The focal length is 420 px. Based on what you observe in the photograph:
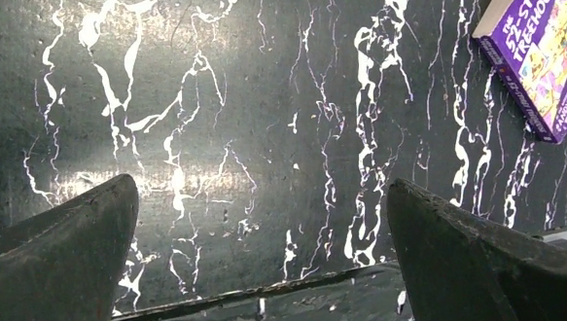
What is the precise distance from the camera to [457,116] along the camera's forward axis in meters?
0.439

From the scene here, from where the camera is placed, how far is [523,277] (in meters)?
0.074

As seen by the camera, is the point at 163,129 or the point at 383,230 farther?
the point at 383,230

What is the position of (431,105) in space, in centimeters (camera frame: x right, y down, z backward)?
(14.5, -5.4, -41.6)

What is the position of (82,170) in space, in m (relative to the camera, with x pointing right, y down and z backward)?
(-0.124, 0.006, -0.254)

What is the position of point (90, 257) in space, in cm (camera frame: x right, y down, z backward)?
(-5.1, 2.5, -11.0)

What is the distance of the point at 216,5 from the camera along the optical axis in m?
0.282

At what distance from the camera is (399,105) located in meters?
0.391

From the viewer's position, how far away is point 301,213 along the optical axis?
1.151ft

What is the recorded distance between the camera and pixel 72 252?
0.100 m

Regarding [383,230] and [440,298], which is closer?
[440,298]

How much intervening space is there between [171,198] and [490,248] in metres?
0.234

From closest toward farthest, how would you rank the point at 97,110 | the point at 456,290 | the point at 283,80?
the point at 456,290 < the point at 97,110 < the point at 283,80

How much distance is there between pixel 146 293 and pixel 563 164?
55.7cm

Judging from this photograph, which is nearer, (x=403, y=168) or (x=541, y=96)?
(x=403, y=168)

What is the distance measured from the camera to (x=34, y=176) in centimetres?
24.1

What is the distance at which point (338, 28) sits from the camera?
34.0 centimetres

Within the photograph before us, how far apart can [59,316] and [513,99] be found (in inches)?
20.29

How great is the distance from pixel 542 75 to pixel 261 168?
0.356m

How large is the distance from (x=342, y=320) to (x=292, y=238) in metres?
0.107

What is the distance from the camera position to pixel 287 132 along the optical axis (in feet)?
1.083

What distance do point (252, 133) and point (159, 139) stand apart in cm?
6.9

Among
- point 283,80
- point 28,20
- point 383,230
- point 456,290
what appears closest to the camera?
point 456,290
